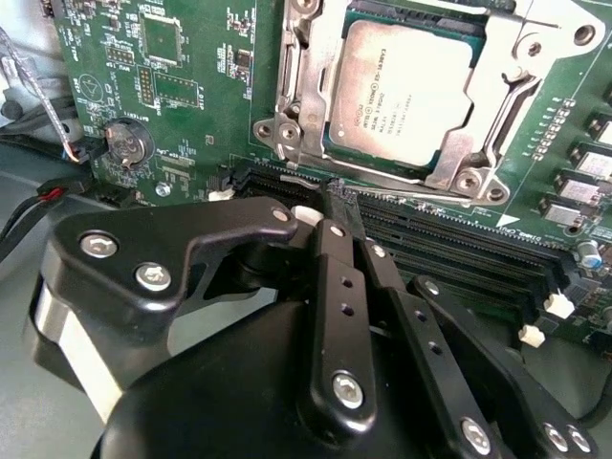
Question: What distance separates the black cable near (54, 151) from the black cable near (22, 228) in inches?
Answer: 2.8

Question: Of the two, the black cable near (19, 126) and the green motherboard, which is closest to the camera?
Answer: green motherboard

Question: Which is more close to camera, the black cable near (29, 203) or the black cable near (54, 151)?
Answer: black cable near (29, 203)

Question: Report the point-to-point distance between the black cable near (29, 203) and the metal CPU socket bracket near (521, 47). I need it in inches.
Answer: 8.3

